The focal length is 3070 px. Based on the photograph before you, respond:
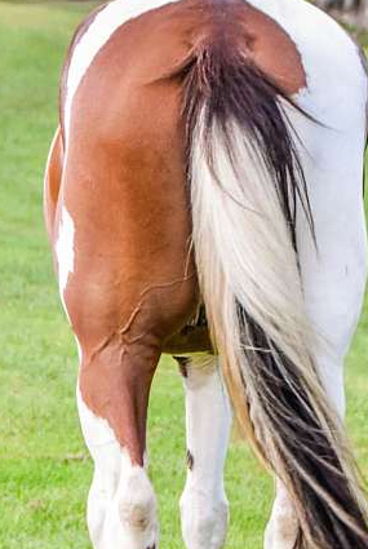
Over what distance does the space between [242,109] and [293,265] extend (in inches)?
15.2

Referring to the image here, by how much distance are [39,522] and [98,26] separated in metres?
4.73

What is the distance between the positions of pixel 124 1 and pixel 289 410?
1.31 m

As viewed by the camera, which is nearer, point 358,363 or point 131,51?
point 131,51

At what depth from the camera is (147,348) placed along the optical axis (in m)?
7.41

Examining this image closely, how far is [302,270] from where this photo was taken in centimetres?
747

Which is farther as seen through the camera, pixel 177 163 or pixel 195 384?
pixel 195 384

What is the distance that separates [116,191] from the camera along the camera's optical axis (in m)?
7.38

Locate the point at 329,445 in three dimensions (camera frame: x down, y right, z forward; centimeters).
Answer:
(39, 34, 710)

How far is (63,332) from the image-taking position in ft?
65.0

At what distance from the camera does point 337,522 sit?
281 inches

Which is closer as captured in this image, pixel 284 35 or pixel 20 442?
pixel 284 35

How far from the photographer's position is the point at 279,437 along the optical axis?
7062 millimetres

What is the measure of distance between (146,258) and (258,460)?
1.87 feet

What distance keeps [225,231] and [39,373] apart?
34.7 feet

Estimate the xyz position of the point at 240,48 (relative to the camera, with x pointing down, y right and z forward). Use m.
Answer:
(-0.54, 0.14, 7.38)

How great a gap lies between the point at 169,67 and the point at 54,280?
15315 mm

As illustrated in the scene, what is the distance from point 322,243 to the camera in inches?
295

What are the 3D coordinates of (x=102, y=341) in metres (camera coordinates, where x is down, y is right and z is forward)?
(0.16, -0.20, 7.39)

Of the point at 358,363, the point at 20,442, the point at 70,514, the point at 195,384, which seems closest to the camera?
the point at 195,384

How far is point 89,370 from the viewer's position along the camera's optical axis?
292 inches

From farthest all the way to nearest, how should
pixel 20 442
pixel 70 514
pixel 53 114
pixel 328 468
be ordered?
pixel 53 114 > pixel 20 442 > pixel 70 514 > pixel 328 468

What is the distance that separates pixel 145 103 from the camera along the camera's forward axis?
736cm
